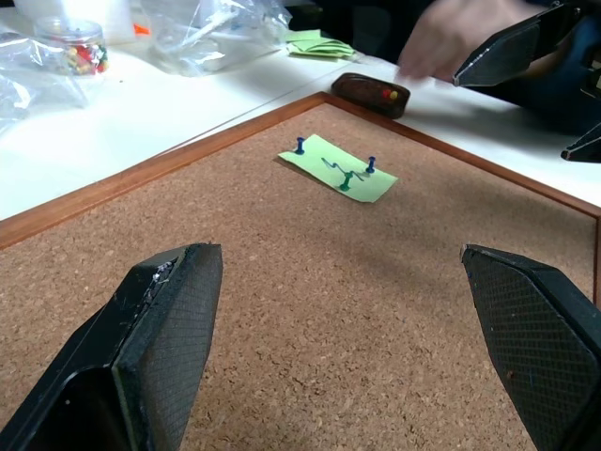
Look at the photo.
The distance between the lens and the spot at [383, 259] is 21.9 cm.
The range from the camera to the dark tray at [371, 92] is 44.1 cm.
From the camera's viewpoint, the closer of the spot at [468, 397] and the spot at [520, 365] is the spot at [520, 365].
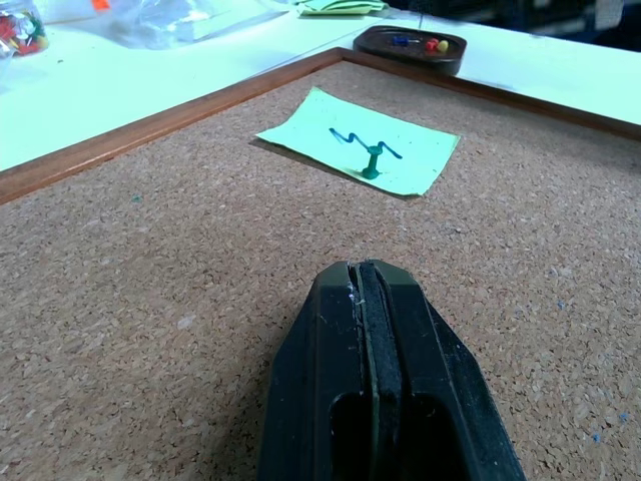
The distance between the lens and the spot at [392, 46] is 32.7 cm.
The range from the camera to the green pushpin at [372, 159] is 16.5 cm.
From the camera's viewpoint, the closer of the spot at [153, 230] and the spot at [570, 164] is the spot at [153, 230].
